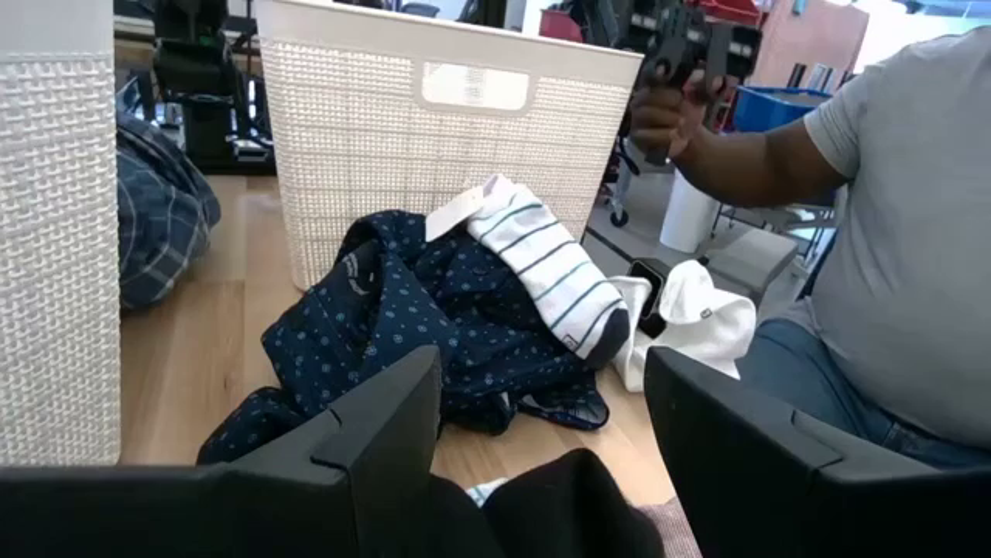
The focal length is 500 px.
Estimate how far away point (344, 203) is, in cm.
42.1
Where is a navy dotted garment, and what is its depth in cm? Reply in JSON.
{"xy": [411, 293], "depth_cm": 32.1}
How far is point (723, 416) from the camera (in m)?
0.075
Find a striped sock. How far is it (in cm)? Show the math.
Position in the image: (514, 225)
Endpoints: (487, 194), (617, 350)
Apparent span = √((617 − 487)² + (350 − 194)²) = 203 px
Actual span ≈ 15.4 cm
Distance from the camera = focal length × actual span ÷ apparent span = 500 × 15.4 ÷ 203 = 37.9 cm
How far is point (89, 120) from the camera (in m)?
0.186
